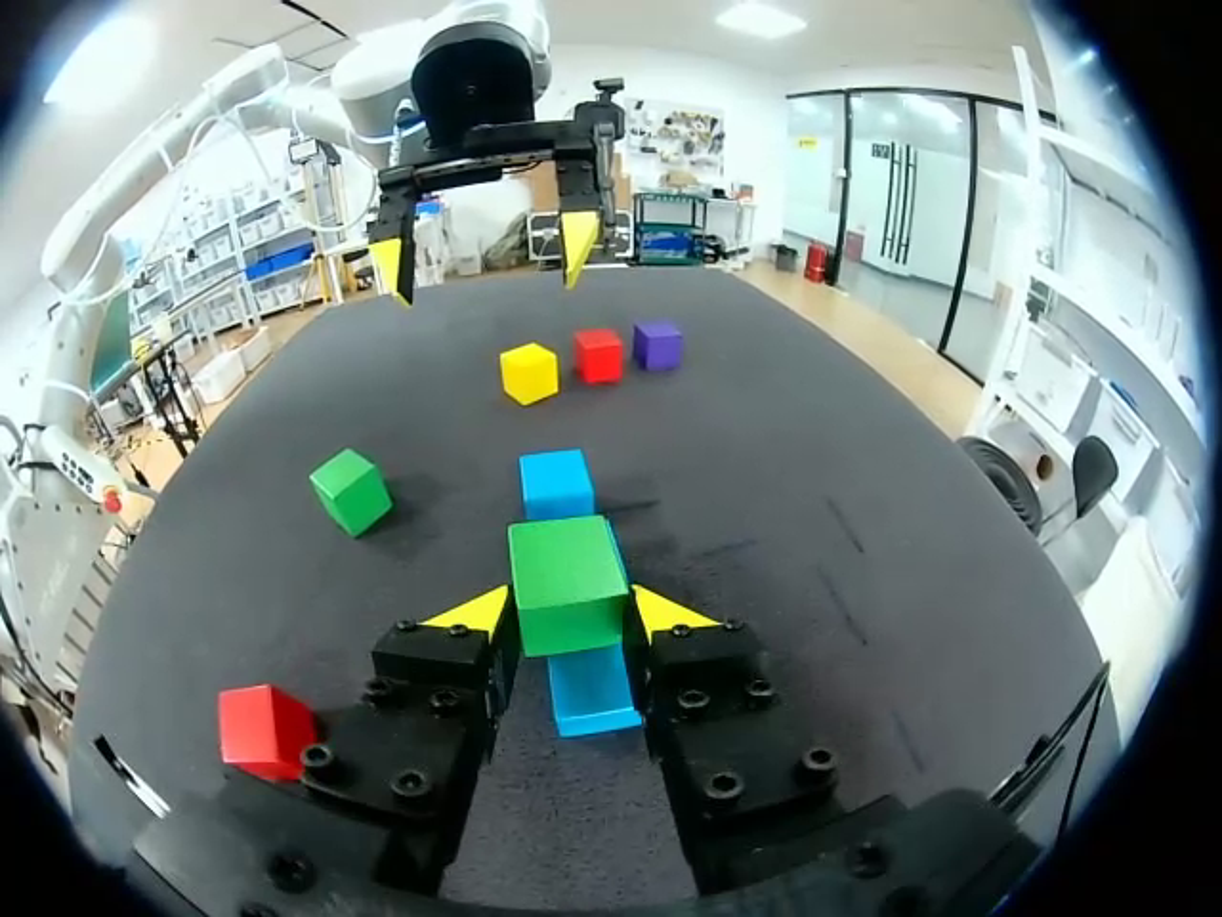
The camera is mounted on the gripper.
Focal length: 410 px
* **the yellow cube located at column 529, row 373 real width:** 0.041 m
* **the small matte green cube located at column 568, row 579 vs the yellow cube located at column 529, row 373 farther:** the yellow cube
